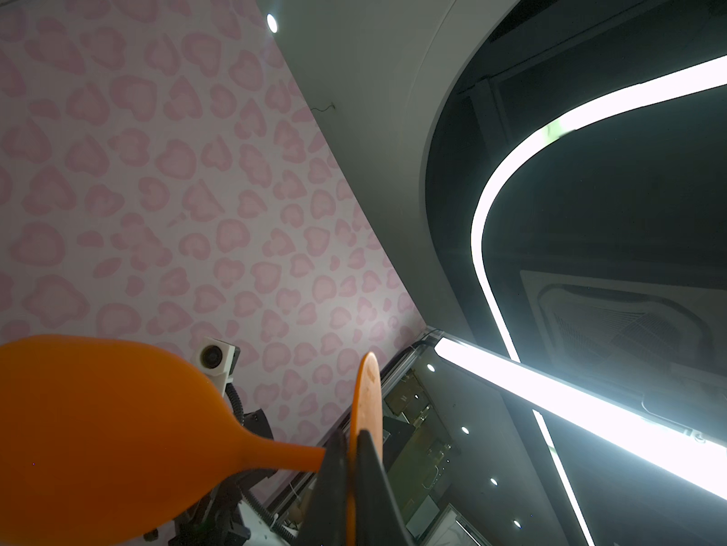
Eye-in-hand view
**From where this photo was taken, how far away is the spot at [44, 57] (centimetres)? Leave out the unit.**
46.7

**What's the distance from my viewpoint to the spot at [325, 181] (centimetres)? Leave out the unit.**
76.4

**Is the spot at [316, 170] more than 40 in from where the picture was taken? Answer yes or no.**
no

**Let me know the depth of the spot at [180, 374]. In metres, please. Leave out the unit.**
0.128

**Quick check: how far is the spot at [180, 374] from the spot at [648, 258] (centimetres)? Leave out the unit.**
224.4

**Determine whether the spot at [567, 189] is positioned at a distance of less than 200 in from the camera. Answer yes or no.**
yes

